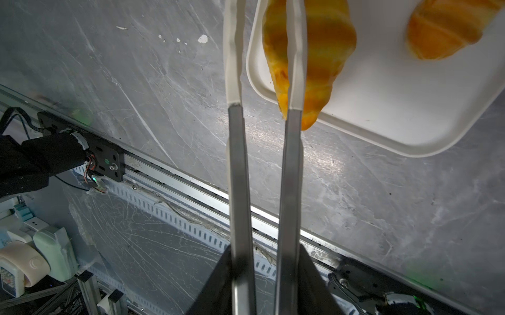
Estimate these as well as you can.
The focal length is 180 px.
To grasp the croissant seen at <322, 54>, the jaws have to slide right.
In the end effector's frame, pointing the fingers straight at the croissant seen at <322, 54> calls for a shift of 4.3 centimeters to the right and 8.9 centimeters up.
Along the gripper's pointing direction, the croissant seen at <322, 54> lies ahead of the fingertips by 7.9 centimeters.
